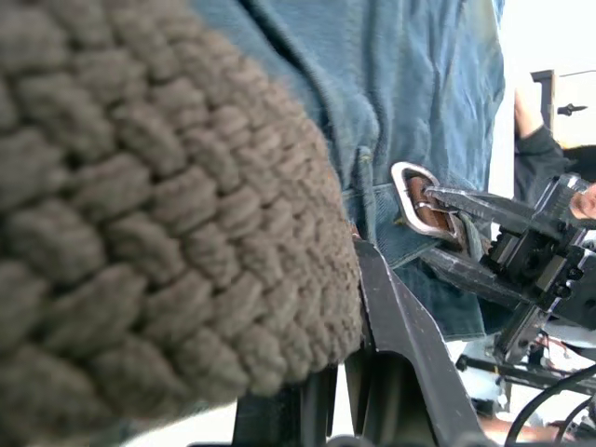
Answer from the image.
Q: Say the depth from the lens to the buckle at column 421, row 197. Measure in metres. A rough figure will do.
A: 0.18
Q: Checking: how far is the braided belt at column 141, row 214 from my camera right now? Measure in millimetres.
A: 47
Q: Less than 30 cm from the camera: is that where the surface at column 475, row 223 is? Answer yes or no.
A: yes
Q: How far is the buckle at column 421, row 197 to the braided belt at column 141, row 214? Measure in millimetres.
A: 160
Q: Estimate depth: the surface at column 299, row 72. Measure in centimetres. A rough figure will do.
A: 12
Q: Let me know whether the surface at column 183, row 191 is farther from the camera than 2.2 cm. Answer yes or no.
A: yes
